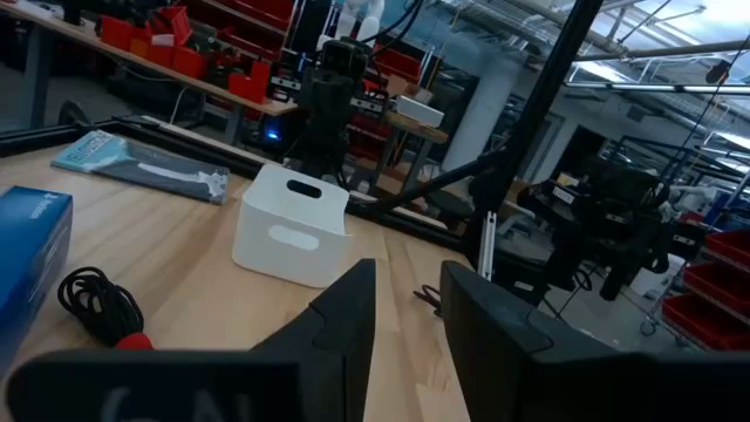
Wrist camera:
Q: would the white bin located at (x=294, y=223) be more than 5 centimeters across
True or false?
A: True
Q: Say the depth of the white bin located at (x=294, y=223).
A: About 43.1 centimeters
